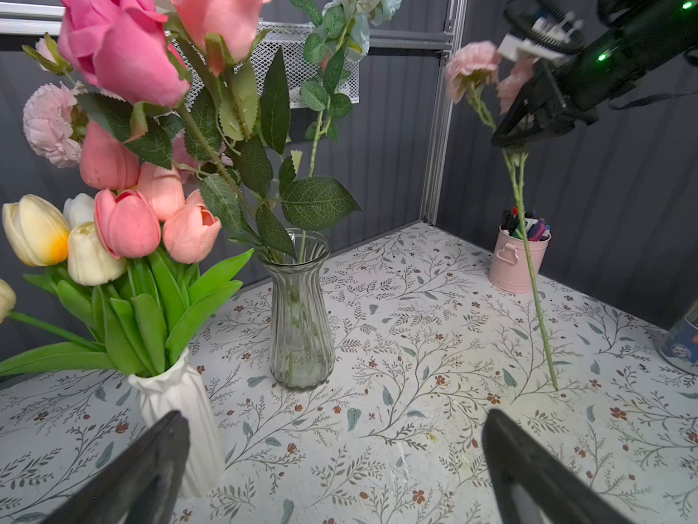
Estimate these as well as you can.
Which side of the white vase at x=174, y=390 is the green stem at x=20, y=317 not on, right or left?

right

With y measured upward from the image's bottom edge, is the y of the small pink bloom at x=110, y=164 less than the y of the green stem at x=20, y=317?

no

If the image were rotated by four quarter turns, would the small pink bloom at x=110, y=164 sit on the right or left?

left

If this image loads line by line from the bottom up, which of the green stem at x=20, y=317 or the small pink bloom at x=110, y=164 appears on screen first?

the green stem

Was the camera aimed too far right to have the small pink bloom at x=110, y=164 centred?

yes

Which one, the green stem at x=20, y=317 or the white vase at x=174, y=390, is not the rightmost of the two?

the green stem

